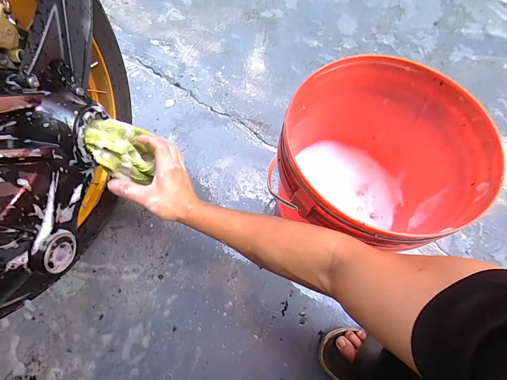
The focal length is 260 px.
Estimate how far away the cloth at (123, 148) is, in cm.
40.8
